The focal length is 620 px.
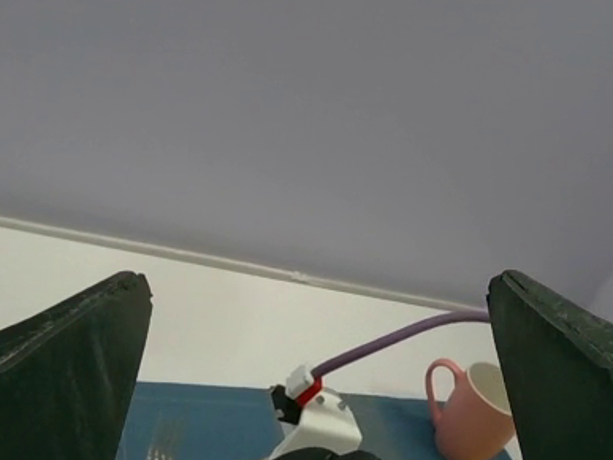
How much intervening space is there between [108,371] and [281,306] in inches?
27.40

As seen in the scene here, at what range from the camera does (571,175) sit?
0.919 metres

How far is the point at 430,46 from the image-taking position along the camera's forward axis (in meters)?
0.752

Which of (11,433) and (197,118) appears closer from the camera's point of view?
(11,433)

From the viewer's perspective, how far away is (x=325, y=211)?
0.864m

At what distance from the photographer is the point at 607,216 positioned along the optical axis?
0.985m

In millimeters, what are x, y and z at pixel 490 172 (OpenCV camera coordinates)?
(267, -84, 883)

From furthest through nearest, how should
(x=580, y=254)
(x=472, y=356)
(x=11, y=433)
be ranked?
(x=580, y=254) → (x=472, y=356) → (x=11, y=433)

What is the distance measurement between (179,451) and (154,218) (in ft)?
1.098

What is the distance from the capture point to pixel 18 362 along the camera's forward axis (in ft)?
0.311

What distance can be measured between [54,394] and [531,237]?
957 millimetres

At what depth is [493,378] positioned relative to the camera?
2.282 feet

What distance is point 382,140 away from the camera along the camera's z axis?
0.816 metres

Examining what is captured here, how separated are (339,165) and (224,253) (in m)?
0.201

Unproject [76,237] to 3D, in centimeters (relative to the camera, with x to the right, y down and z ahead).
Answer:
(-28.2, 0.8, 77.9)

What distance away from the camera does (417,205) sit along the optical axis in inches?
35.02

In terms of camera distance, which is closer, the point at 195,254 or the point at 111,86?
the point at 111,86

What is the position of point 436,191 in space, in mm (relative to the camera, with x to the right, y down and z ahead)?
(187, -56, 882)

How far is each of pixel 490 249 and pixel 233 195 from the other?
42.3cm

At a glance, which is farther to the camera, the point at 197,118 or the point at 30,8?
the point at 197,118

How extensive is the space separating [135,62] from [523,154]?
1.779ft

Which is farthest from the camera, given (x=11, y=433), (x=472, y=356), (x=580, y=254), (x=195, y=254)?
(x=580, y=254)

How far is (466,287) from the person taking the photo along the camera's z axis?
1.009m
